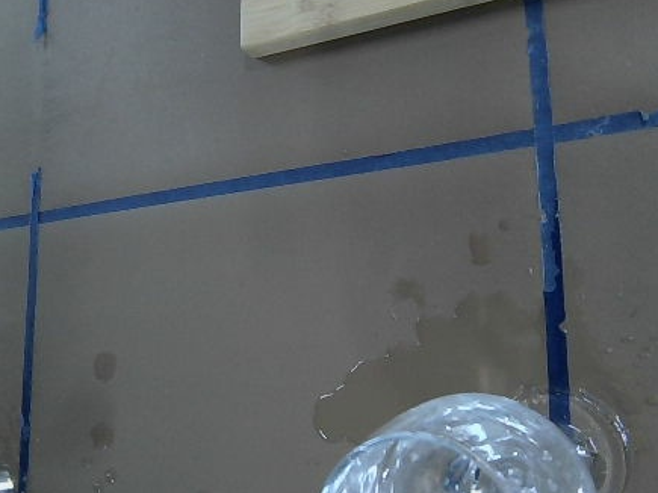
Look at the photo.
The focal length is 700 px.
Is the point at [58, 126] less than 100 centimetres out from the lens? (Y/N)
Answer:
Y
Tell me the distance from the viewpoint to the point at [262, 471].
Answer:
43.1 centimetres
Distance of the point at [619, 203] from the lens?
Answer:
35.6 centimetres
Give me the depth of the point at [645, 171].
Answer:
35.2 centimetres
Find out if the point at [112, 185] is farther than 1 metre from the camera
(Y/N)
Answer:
N
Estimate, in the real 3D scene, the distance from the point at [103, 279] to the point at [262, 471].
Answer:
19.1 centimetres
